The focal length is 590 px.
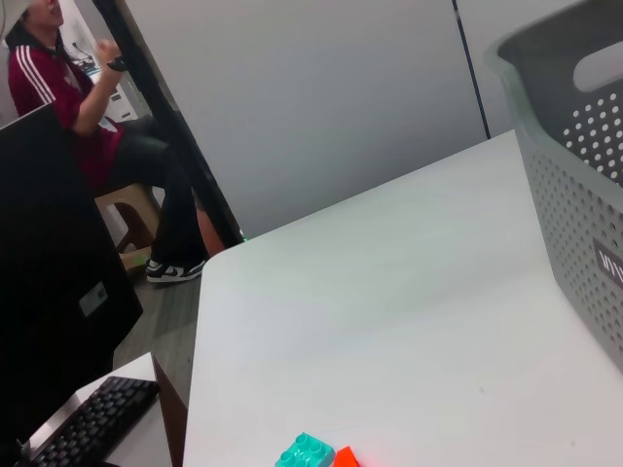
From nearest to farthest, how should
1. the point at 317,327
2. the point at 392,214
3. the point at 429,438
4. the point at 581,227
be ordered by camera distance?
the point at 581,227
the point at 429,438
the point at 317,327
the point at 392,214

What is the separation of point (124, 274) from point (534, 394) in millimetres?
669

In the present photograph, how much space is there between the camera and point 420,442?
389 mm

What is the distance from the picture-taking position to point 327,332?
526mm

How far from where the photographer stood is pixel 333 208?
0.743 meters

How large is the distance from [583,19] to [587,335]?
22.0cm

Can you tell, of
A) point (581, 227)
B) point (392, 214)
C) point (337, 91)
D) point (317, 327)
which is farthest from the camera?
point (337, 91)

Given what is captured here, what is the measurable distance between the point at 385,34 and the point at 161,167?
1.571 meters

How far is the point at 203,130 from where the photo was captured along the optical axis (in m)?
0.790

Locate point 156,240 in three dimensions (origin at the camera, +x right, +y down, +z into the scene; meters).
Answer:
(-0.636, 0.014, 2.333)

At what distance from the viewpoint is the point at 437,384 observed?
1.395 ft

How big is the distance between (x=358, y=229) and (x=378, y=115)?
21.0cm

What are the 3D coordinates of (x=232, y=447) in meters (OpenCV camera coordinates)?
(-0.065, 0.159, 0.451)

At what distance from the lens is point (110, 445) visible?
0.833 m

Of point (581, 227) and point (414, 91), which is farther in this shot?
point (414, 91)

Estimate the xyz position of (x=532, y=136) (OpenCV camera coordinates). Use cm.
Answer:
(12.2, -5.7, 33.8)

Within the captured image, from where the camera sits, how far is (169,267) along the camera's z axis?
2.334m

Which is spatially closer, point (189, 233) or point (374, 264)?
point (374, 264)

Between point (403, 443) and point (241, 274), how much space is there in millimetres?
336

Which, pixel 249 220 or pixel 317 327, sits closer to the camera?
pixel 317 327

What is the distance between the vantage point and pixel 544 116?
0.437 metres

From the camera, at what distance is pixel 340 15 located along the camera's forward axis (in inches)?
29.19

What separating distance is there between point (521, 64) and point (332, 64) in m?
0.386
